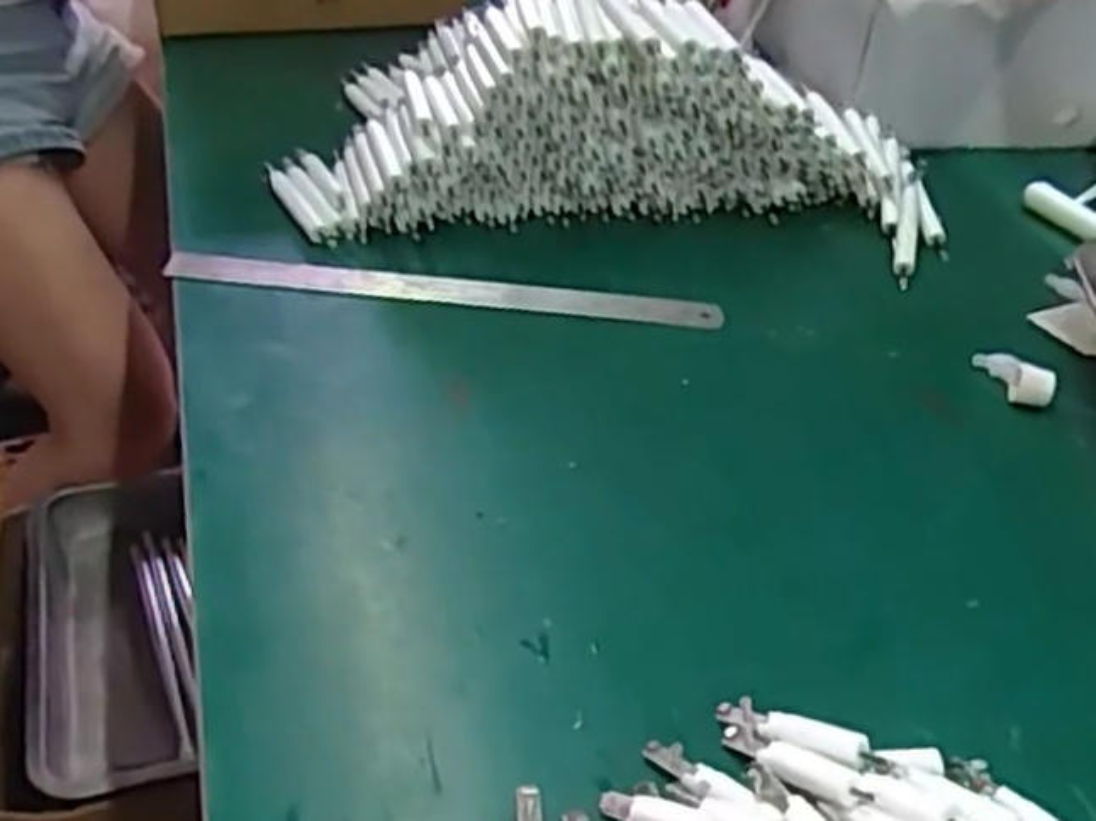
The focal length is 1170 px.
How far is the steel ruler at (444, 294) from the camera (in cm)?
70.5
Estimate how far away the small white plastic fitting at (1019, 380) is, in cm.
65.9
